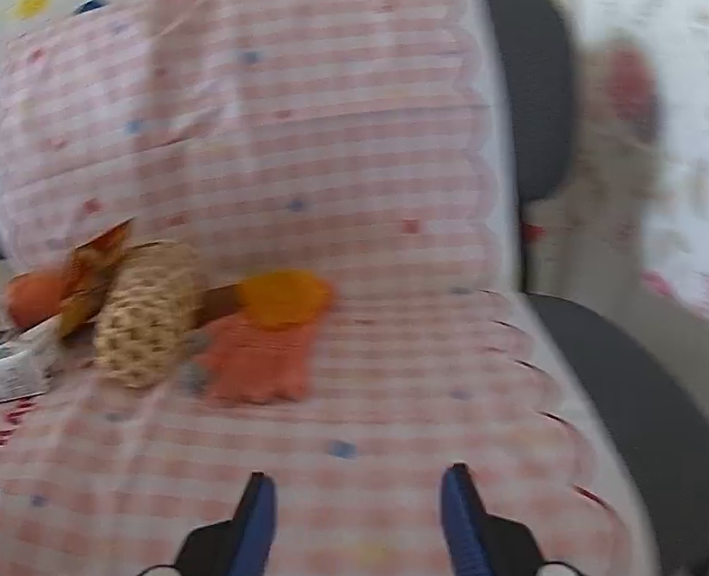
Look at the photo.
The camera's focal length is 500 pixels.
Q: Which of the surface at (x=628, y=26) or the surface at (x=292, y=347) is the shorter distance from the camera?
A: the surface at (x=292, y=347)
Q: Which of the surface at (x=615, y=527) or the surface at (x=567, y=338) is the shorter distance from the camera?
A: the surface at (x=615, y=527)
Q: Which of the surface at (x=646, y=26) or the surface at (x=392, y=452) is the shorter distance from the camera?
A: the surface at (x=392, y=452)
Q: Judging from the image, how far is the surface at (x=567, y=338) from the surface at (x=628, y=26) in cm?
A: 50.4 cm
